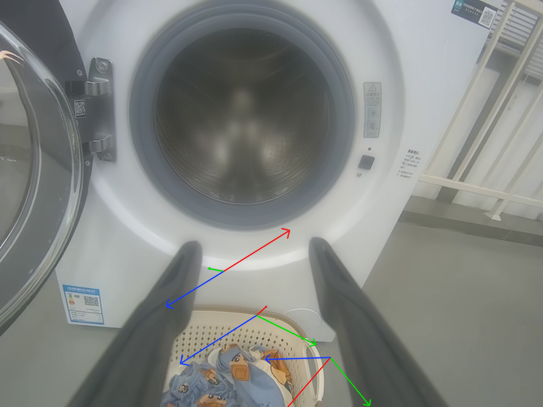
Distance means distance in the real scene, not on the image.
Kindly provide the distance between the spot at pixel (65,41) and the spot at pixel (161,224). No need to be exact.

~11 in

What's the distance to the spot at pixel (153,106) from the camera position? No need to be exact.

~15 in

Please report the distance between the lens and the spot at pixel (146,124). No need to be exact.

~16 in

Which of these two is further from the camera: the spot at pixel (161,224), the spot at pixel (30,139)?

The spot at pixel (161,224)

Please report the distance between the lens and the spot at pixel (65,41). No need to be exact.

~11 in

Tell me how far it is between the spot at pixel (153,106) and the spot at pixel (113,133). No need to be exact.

~3 in

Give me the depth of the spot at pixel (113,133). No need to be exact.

~16 in

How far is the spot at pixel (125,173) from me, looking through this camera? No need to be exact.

~17 in

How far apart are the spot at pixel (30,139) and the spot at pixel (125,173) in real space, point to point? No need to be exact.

~7 in

